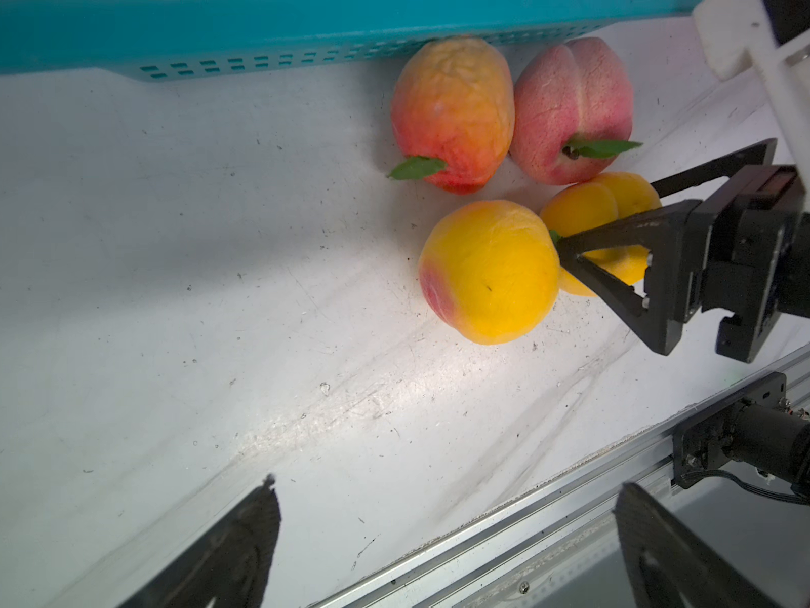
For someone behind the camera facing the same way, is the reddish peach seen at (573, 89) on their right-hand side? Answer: Yes.
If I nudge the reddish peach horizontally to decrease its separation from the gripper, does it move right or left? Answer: Left.
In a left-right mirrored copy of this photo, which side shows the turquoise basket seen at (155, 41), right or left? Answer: Right.
